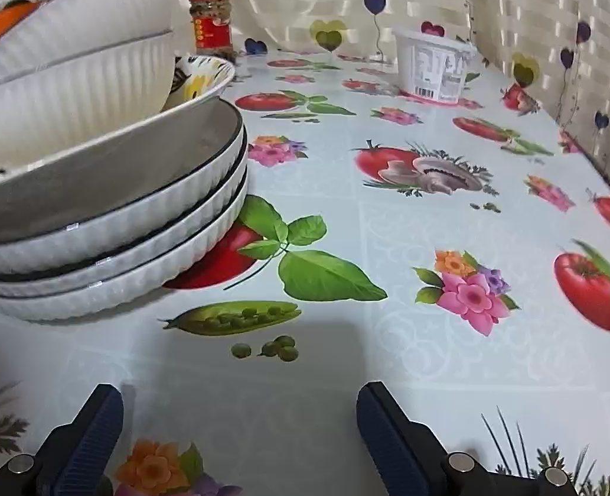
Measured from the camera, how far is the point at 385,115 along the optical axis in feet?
1.206

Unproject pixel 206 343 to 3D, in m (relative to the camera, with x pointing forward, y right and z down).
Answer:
(0.139, -0.039, 0.038)

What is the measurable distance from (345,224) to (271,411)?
0.118m

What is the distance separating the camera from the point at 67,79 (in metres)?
0.101

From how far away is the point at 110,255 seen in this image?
11.6 cm

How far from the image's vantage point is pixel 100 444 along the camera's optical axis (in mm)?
77

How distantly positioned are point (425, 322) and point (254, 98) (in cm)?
33.3

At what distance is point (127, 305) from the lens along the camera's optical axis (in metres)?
0.151

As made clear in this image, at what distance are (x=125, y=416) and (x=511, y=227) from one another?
0.812ft

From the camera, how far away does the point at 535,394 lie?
0.415ft

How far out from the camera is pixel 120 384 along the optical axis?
0.119 meters

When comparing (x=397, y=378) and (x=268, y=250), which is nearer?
(x=397, y=378)

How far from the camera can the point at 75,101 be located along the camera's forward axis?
0.356 ft

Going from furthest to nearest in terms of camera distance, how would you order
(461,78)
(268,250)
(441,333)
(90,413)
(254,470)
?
(461,78) → (268,250) → (441,333) → (254,470) → (90,413)

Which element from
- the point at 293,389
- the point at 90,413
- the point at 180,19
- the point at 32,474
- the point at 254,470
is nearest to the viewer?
the point at 32,474

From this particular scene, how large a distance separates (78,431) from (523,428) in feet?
0.513

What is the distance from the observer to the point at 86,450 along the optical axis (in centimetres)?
6.8

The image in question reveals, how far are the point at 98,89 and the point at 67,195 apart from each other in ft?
0.157

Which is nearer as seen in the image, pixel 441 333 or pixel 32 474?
pixel 32 474

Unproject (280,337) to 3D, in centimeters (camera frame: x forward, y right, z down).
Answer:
(14.4, -1.0, 3.6)

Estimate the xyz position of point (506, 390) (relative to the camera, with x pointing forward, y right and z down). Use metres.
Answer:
(0.128, 0.088, 0.055)

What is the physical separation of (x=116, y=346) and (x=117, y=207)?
63 millimetres

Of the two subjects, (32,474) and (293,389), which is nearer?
(32,474)
